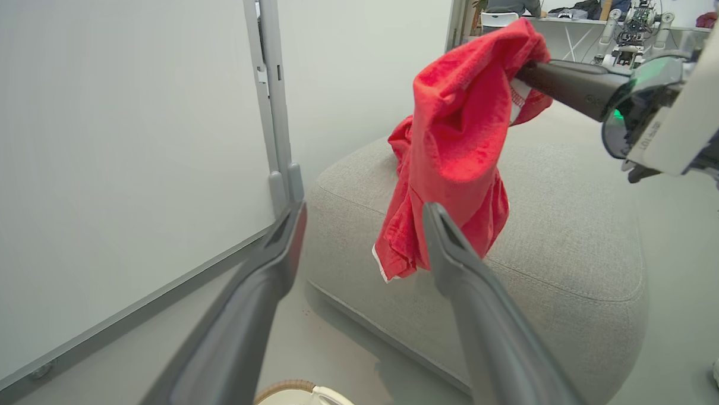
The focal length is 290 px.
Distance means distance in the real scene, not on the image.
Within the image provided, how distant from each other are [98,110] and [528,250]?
0.679 meters

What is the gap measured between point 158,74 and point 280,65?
10.85 inches

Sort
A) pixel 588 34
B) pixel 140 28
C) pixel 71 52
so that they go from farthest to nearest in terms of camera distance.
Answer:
pixel 588 34, pixel 140 28, pixel 71 52

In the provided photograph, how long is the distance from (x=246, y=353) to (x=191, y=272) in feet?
2.413

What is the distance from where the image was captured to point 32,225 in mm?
421

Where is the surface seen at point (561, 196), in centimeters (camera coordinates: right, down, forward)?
(31.9, -0.9, 45.6)

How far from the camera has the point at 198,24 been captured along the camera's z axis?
1.701ft

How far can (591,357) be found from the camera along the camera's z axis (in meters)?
0.332

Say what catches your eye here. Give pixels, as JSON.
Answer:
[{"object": "white hem", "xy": [381, 266]}]

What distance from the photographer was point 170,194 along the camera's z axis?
583 millimetres

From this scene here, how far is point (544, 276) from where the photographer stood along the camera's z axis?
0.355 m

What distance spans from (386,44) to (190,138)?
0.722 metres

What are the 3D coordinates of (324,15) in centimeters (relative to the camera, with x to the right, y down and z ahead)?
(-9.2, -48.7, 73.5)

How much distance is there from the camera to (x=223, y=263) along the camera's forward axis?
794 mm

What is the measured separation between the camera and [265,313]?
0.235 ft

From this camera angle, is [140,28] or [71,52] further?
[140,28]

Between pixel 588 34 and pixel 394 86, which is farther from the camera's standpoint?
pixel 588 34

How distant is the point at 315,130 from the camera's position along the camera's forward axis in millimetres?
854
